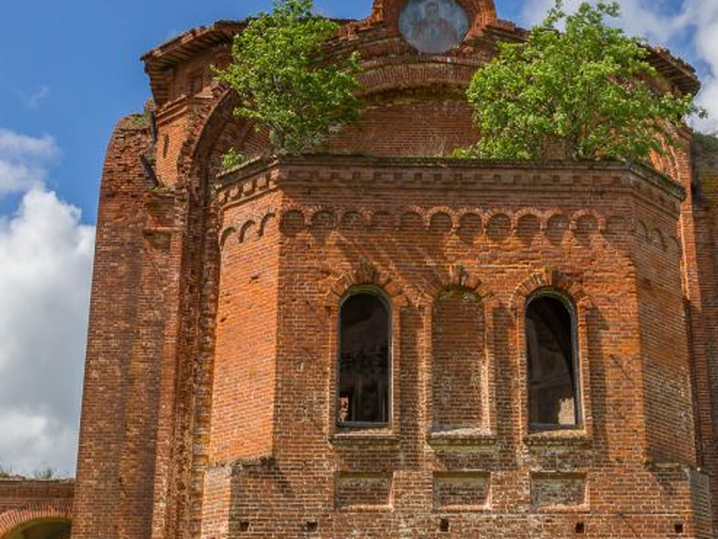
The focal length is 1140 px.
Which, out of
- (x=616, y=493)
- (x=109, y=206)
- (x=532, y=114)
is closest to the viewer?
(x=616, y=493)

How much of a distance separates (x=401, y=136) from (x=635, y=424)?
8.42 metres

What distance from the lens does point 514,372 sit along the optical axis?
51.0 feet

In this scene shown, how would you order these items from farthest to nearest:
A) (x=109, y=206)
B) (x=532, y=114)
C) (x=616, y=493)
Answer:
1. (x=109, y=206)
2. (x=532, y=114)
3. (x=616, y=493)

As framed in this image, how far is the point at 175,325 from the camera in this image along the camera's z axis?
64.8ft

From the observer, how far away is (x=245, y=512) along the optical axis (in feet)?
47.5

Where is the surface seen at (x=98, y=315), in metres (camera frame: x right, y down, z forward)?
(-4.58, 0.81, 20.30)

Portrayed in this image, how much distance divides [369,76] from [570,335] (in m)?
7.34

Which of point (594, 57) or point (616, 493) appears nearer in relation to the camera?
point (616, 493)

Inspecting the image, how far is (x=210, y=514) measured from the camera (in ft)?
49.0

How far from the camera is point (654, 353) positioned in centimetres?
1582

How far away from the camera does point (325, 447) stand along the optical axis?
49.0 ft

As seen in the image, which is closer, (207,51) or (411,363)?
(411,363)

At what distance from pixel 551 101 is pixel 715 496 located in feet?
23.7

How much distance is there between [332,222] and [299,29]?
3.69 metres

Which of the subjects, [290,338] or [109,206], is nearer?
[290,338]

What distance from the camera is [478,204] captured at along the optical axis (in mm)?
16250

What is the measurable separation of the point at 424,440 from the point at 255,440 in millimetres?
2246

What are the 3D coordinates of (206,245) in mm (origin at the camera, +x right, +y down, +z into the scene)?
(-2698, -423, 20377)

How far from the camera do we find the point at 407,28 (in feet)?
72.3

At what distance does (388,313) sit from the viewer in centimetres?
1593

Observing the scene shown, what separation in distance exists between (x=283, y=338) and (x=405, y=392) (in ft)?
5.94

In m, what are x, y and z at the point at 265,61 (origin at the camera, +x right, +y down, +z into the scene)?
(-1.42, -3.17, 17.66)
